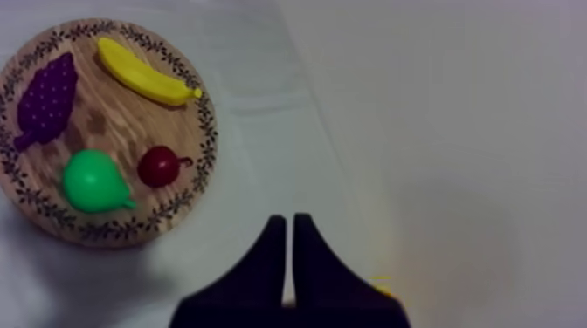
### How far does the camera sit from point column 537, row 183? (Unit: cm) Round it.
Approximately 41 cm.

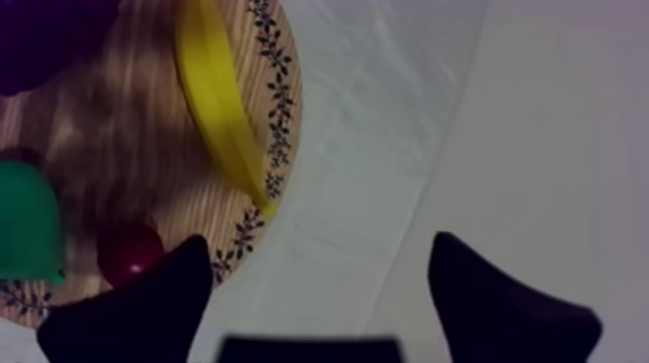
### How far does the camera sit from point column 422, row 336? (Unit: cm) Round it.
Approximately 43 cm.

